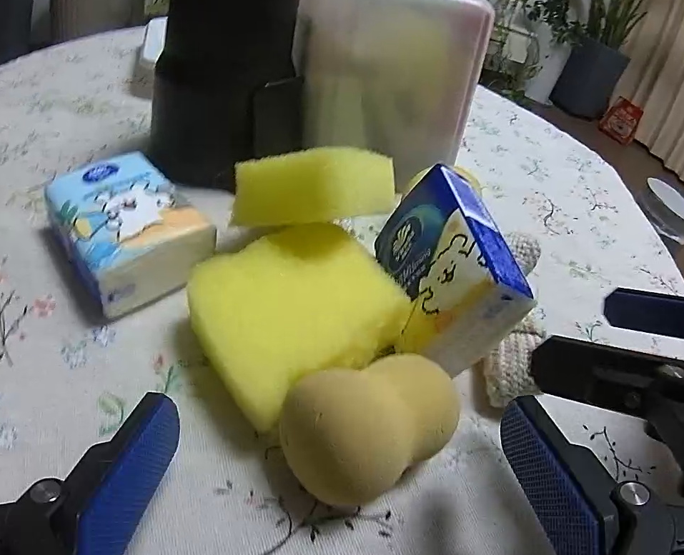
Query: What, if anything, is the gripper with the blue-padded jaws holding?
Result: The gripper is not holding anything.
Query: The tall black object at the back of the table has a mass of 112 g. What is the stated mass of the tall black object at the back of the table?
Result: 112 g
Query: Depth-wise, which is further back, the tan sponge located at (370,428) or the point at (376,29)?
Result: The point at (376,29).
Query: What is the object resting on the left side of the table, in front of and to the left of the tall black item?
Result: It is a small packet, apparently of tissues, with a cartoon animal printed on it.
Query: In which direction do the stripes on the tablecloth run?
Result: It is floral, not striped.
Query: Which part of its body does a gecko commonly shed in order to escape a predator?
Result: A gecko commonly sheds its tail to escape a predator.
